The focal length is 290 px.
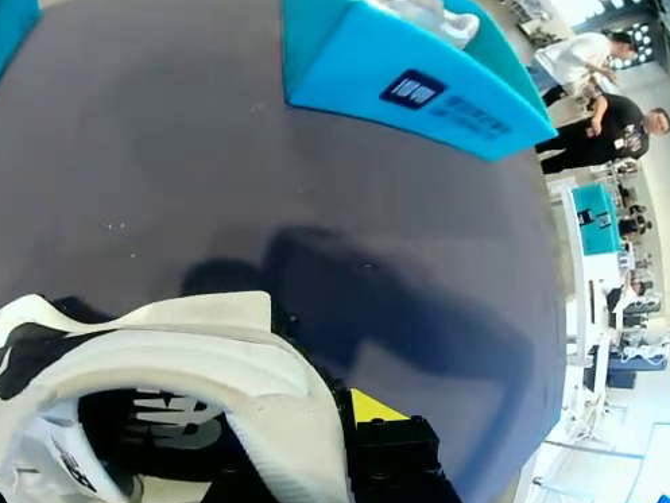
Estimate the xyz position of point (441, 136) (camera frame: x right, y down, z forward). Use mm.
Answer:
(144, -161, 349)

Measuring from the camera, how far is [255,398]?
67 millimetres

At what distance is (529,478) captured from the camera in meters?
1.55

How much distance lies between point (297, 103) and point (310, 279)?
180mm

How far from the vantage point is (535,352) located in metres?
0.42

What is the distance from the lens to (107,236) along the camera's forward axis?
6.67 inches

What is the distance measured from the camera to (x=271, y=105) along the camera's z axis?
255mm

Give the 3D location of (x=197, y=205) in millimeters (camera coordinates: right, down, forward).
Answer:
(-110, -40, 208)

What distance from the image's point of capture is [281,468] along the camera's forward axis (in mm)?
55

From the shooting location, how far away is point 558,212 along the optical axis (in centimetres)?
96.1

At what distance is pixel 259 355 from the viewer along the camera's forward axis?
77 mm

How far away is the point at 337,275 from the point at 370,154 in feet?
0.46

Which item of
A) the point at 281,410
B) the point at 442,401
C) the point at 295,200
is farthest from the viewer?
the point at 442,401

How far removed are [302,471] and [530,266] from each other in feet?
1.76

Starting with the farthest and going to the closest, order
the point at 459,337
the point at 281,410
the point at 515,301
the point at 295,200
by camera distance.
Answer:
the point at 515,301 > the point at 459,337 > the point at 295,200 > the point at 281,410

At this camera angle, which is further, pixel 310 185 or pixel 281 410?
pixel 310 185

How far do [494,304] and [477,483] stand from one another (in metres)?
0.31

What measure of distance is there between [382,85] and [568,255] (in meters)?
1.19

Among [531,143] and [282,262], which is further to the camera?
[531,143]

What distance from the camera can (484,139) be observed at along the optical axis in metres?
0.35

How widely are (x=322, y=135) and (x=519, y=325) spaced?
418 millimetres

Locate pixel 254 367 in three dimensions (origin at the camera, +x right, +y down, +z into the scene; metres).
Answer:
(-0.023, 0.033, 0.074)
